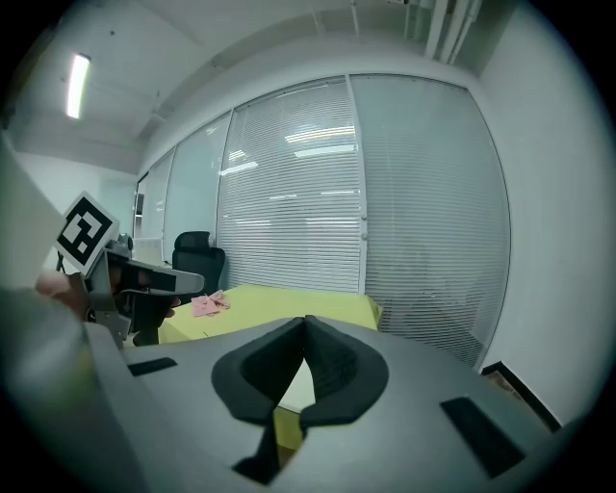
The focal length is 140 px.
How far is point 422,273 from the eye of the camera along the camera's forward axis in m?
0.665

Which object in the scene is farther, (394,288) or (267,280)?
(267,280)

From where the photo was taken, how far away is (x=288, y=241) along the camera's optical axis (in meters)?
0.861

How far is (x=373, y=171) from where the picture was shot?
0.736 m

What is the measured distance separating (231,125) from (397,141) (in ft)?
4.495

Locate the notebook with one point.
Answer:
(300,387)

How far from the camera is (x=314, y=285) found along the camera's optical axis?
2.682 feet

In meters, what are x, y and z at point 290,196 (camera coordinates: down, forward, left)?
(-0.285, 0.861, 0.111)

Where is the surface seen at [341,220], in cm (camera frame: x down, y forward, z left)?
(-12.4, 77.9, -17.9)

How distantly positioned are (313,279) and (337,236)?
281 mm

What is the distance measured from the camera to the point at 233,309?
53.7 centimetres

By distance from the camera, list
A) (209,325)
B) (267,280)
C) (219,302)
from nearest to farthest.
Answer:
(209,325)
(219,302)
(267,280)

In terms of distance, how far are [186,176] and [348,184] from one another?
5.298 feet

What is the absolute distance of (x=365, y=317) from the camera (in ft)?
1.620

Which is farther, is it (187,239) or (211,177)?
(211,177)

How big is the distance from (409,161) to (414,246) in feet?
1.596

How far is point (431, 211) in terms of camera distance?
0.647 metres

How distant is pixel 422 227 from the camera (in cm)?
66.7
